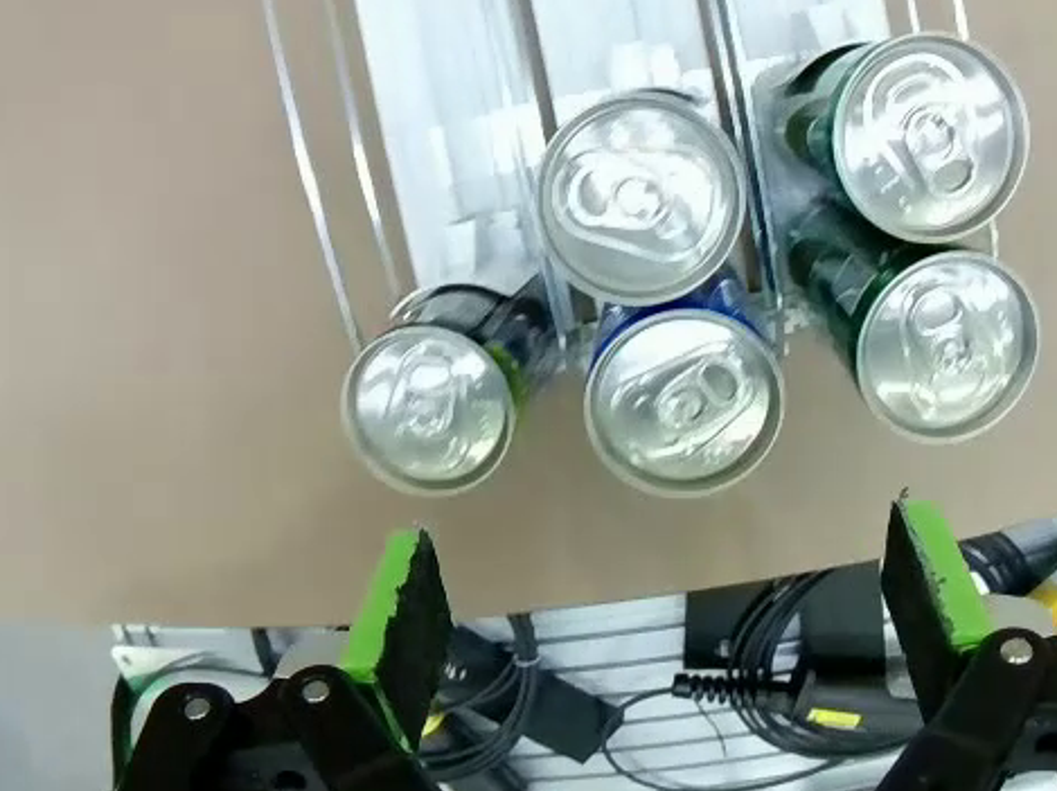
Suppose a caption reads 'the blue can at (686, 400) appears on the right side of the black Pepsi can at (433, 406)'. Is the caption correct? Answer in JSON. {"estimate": "yes"}
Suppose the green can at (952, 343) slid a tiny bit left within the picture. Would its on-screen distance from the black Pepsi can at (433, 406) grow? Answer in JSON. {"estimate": "no"}
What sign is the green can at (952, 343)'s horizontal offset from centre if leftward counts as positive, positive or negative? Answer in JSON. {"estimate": "negative"}
